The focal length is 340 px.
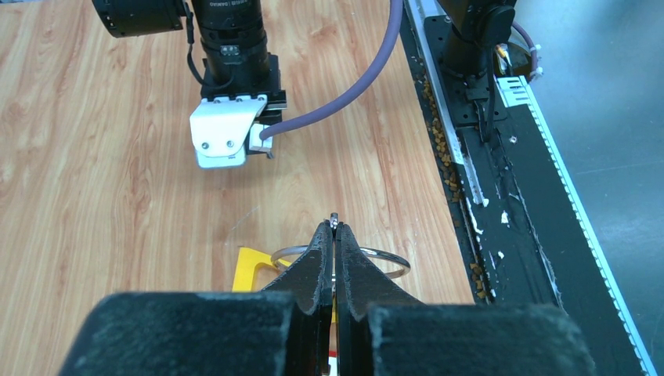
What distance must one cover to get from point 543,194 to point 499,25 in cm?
19.6

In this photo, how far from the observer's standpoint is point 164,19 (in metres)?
0.260

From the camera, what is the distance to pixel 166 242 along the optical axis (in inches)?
15.14

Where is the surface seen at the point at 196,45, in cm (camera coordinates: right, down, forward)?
(-20.9, -21.5, 49.5)

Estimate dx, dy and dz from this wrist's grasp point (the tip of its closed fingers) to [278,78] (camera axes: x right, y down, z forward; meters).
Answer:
(-0.057, -0.128, 0.182)

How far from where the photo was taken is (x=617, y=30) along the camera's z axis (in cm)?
49.5

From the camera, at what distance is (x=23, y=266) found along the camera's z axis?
1.241ft

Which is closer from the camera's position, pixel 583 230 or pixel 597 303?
pixel 597 303

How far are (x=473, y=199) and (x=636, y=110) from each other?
10.23 inches

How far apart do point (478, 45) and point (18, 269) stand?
0.585 meters

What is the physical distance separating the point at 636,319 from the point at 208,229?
0.457 m

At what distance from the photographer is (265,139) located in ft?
0.978

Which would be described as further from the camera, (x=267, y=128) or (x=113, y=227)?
(x=113, y=227)

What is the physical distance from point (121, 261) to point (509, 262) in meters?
0.428

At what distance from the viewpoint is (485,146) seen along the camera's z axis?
0.423 meters

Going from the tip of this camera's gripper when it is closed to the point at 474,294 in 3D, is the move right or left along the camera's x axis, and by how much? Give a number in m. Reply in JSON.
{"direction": "right", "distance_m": 0.145}

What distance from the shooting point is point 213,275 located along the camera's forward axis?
367mm

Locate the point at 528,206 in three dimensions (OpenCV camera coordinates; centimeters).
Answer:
(21.8, 1.7, 38.4)

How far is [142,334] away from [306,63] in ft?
1.644

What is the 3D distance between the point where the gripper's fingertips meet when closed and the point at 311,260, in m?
0.049

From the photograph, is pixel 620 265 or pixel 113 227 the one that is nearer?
pixel 620 265

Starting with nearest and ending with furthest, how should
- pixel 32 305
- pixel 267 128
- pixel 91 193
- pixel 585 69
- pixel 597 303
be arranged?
pixel 267 128 < pixel 597 303 < pixel 32 305 < pixel 91 193 < pixel 585 69

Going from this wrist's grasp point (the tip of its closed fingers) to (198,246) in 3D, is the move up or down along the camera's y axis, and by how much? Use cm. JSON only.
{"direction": "down", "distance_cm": 4.5}

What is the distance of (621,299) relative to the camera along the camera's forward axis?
13.39 inches

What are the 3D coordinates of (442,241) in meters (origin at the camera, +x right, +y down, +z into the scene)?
(0.115, 0.056, 0.374)

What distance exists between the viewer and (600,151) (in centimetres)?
41.2

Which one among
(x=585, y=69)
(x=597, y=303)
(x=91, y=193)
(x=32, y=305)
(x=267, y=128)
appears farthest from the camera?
(x=585, y=69)
